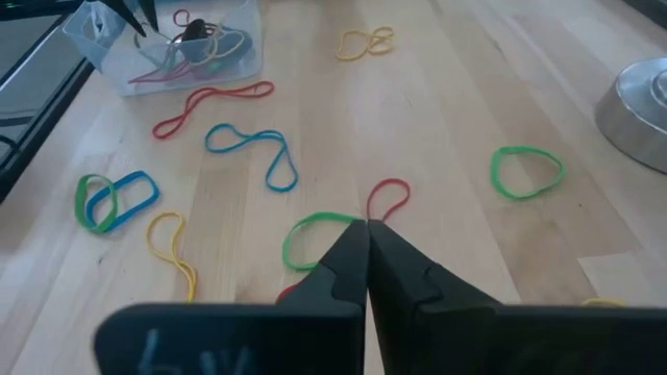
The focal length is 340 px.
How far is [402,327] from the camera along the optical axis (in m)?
0.071

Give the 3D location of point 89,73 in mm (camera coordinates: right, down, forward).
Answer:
(-328, -154, 454)

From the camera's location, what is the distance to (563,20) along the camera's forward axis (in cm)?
42.8

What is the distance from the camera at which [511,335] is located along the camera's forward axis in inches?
1.43

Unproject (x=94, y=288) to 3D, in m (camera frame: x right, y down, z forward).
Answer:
(-0.173, 0.074, 0.245)

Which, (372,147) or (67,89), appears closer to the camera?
(372,147)

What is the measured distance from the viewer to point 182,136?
34.5 centimetres

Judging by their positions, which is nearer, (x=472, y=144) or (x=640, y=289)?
(x=640, y=289)

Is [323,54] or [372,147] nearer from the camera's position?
[372,147]

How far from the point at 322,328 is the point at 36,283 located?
31.4cm

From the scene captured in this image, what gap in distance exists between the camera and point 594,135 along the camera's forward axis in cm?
29.9

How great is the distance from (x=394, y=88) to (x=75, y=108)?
14.63 inches

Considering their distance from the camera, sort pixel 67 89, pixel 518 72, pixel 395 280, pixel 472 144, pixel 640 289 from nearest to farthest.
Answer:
pixel 395 280 → pixel 640 289 → pixel 472 144 → pixel 518 72 → pixel 67 89

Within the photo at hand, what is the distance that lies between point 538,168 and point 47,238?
16.25 inches

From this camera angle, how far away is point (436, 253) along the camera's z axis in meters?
0.240

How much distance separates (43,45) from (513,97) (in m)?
3.115

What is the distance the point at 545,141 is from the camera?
0.985ft

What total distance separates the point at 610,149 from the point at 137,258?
1.309ft

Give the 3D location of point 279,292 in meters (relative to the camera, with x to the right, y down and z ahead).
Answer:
(-0.035, 0.072, 0.231)

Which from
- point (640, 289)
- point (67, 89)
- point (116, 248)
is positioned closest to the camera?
point (640, 289)

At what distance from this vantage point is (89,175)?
0.315 meters

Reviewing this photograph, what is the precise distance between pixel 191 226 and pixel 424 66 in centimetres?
30.3

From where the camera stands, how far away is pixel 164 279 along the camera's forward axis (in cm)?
24.4
